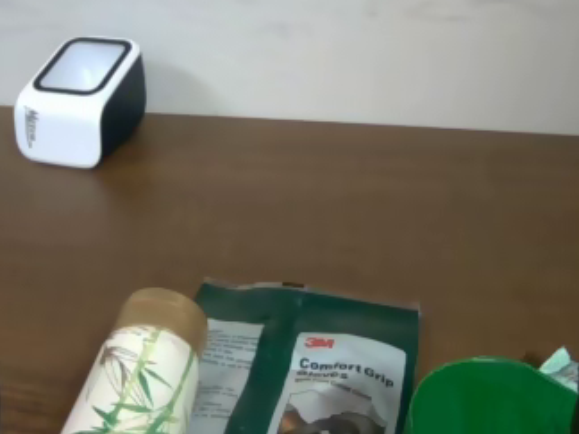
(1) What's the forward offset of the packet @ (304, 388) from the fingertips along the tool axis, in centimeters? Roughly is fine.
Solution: Roughly 15cm.
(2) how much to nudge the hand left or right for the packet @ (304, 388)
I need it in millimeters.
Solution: 16mm right.
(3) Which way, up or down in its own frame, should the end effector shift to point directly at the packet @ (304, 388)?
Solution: Down.
